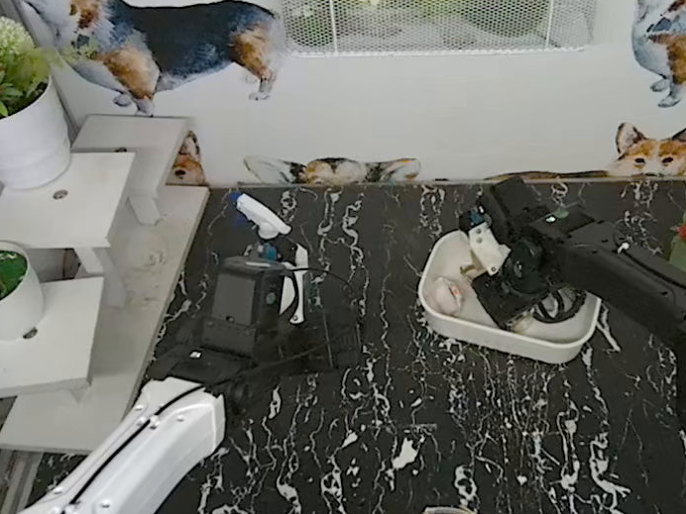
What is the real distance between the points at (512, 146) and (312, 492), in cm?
63.9
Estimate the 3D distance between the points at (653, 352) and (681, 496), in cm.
20.8
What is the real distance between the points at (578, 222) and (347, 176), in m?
0.599
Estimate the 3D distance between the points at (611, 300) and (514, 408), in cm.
32.1
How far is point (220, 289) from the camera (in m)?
0.666
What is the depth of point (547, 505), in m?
0.897
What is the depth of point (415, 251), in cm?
115.5
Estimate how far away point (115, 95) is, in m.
1.131
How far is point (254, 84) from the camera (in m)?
1.129
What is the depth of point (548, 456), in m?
0.934
